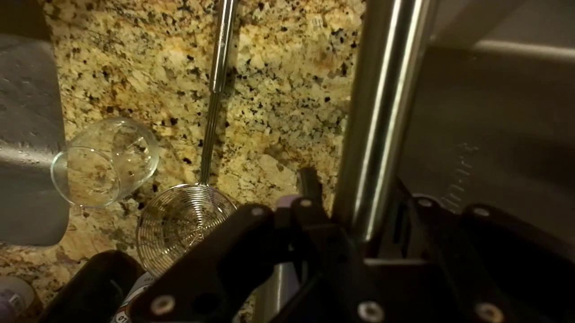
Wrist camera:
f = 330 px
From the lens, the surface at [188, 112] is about 16 inches away.
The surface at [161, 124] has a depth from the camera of 16 inches.
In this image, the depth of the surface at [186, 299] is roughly 3 inches.
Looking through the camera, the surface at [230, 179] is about 17 inches away.
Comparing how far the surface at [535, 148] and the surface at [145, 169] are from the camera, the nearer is the surface at [535, 148].
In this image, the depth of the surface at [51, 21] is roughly 15 inches.
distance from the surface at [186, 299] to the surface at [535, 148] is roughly 8 inches
